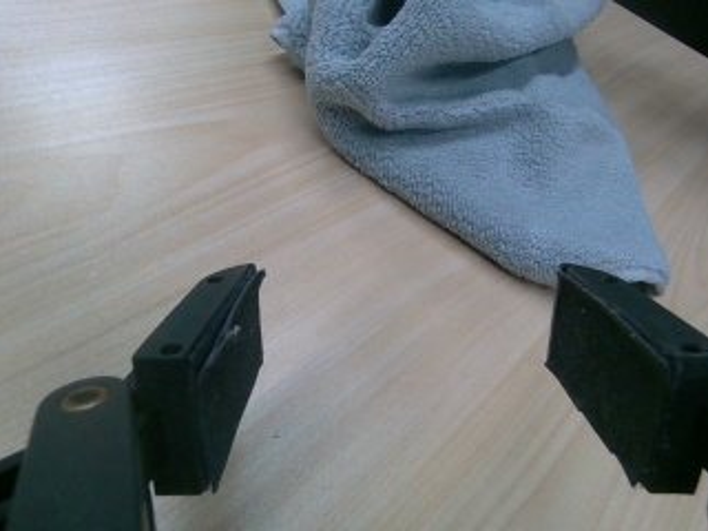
How far into the scene is point (191,259), counting from the camera? Use a full sentence.
Point (191,259) appears at a camera distance of 162 millimeters.
which of point (509,328) and point (233,492) does the camera see from farther away
Use a full sentence.
For point (509,328) versus point (233,492), the deeper object is point (509,328).
Tell me how far into the scene point (534,94) sits, measured from the camera. Use a full sentence.
As far as I can tell, point (534,94) is 247 millimeters from the camera.
Let me know the depth of point (297,125). Use a full sentence.
The depth at point (297,125) is 223 millimeters.
Distance between point (534,94) and point (191,259) please
Use a full sentence.
Measured in 3D, the distance from point (534,94) to point (191,259) is 191 millimeters.
Give me the range from the camera to point (401,29). Use a full sentence.
As far as I can tell, point (401,29) is 193 millimeters from the camera.
